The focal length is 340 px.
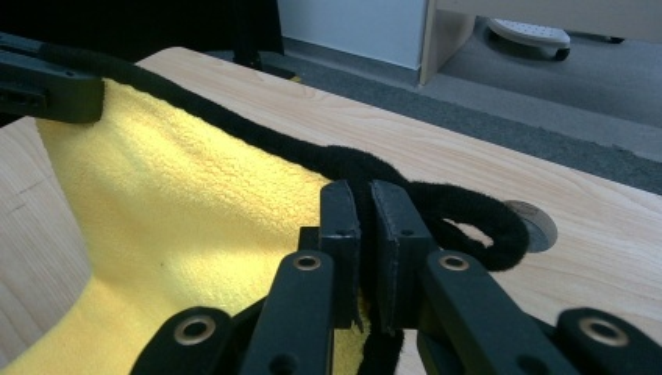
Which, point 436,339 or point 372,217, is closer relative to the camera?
point 436,339

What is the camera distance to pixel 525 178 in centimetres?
29.0

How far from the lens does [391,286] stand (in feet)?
0.239

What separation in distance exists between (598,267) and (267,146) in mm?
242

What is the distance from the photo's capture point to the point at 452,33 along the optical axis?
1.521 m

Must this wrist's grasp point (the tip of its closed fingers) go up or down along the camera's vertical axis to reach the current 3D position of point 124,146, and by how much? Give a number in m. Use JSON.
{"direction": "up", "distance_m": 0.025}

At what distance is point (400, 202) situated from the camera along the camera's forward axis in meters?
0.083

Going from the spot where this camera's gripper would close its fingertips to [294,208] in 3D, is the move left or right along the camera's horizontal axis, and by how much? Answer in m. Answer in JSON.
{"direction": "left", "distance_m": 0.021}

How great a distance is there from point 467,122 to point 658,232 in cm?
110.5

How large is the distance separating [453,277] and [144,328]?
216 millimetres

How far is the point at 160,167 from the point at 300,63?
1688 millimetres

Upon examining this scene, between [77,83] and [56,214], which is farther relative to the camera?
[56,214]

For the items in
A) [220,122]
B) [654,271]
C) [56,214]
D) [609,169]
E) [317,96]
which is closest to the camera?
[220,122]

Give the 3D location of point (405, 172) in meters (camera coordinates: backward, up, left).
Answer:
(-0.306, 0.013, -0.067)

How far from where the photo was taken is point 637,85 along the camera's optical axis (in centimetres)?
135.3

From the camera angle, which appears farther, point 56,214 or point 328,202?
point 56,214

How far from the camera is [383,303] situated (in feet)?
0.255

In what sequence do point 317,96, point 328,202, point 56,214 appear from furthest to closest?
point 317,96, point 56,214, point 328,202

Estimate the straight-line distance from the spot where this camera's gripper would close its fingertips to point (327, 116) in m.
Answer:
0.276

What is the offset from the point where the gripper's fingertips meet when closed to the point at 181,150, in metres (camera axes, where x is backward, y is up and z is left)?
(-0.031, 0.022, 0.072)

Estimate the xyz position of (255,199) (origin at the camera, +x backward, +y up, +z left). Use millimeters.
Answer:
(-135, -5, 30)

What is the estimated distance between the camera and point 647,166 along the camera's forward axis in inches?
41.72

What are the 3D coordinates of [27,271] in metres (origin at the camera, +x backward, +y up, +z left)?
(-0.263, -0.066, 0.237)

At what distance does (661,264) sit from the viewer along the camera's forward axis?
22.9 cm

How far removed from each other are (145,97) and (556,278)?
10.44 inches

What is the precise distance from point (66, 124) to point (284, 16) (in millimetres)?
1766

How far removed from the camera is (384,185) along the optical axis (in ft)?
0.307
